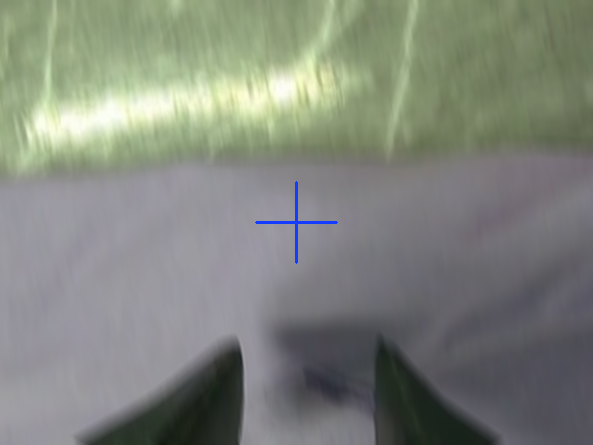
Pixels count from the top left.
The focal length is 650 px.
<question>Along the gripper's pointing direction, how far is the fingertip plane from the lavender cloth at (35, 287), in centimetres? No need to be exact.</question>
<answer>Approx. 4 cm.</answer>
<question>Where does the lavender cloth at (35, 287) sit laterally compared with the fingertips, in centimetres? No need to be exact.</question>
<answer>8 cm left.</answer>
